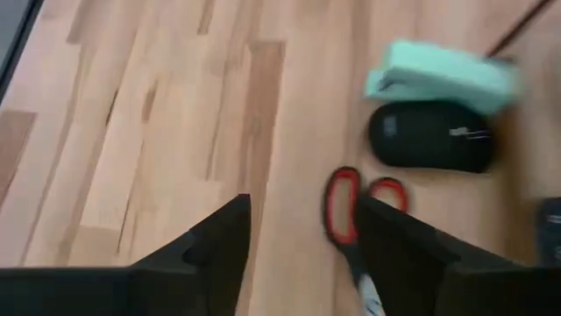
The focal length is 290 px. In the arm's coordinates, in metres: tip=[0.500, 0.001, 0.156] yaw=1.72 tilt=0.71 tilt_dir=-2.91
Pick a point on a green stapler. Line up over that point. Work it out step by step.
Green stapler: at (438, 75)
Going straight down, the gripper lands at: (302, 236)
Offset right in the picture ≈ 0.114 m
Offset up in the picture ≈ 0.122 m
Picture right, in the arm's axes = (cos(yaw), sin(yaw)) = (cos(1.72), sin(1.72)) = (-0.149, 0.989)
Picture up, in the arm's axes = (-sin(yaw), cos(yaw)) = (-0.989, -0.149)
Move = offset right * picture right + offset up * picture up = 0.114 * (-0.149, 0.989) + 0.122 * (-0.989, -0.149) = (-0.138, 0.095) m
Goal = tip + move = (0.500, 0.001) + (-0.138, 0.095) = (0.362, 0.096) m
Distance to move = sqrt((-0.138)^2 + 0.095^2) = 0.168 m
Lined up already (within 0.02 m)? 0.168 >= 0.02, so no
